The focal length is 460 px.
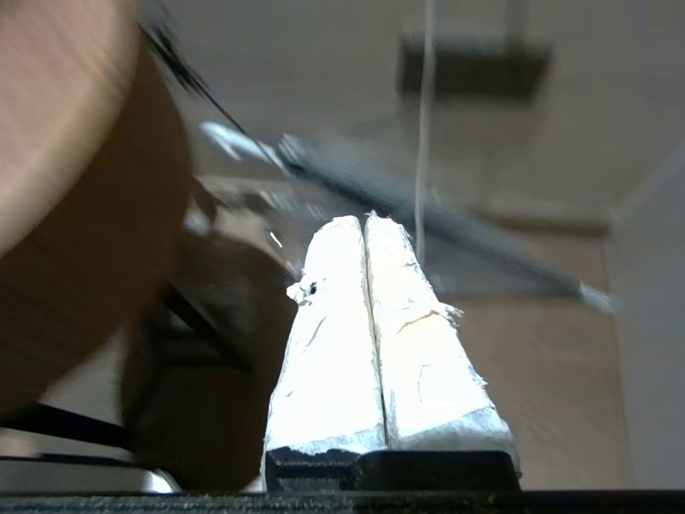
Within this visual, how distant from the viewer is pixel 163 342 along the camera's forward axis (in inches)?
31.64

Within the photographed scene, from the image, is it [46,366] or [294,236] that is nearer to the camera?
[46,366]

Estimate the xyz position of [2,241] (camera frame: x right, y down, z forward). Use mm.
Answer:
(-180, -8, 233)

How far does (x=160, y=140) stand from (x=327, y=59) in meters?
0.32

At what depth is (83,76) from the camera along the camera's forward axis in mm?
275

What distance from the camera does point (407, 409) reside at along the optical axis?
75 millimetres

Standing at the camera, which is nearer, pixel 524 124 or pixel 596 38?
pixel 596 38

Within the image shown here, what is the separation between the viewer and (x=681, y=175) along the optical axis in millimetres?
649

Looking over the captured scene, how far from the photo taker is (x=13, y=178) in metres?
0.24

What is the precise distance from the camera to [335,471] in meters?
0.07

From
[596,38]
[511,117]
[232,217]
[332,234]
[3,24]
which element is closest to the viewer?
[332,234]

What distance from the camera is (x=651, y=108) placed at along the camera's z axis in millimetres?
605

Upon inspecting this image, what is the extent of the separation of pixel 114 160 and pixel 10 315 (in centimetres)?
11.3

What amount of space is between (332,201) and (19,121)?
0.53 metres

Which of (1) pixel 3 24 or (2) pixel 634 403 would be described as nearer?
(1) pixel 3 24

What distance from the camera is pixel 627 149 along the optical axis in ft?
2.23

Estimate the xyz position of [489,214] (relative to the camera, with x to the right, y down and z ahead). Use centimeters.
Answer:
(26.6, -7.7, 85.8)

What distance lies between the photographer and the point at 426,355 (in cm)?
8.4

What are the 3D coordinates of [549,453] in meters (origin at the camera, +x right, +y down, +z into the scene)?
(0.320, 0.307, 0.724)

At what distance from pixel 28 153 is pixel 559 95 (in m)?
0.59

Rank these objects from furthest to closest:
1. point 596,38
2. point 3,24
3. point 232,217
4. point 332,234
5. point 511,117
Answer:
1. point 232,217
2. point 511,117
3. point 596,38
4. point 3,24
5. point 332,234

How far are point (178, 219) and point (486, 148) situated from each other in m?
0.50

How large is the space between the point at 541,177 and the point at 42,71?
69.8 cm
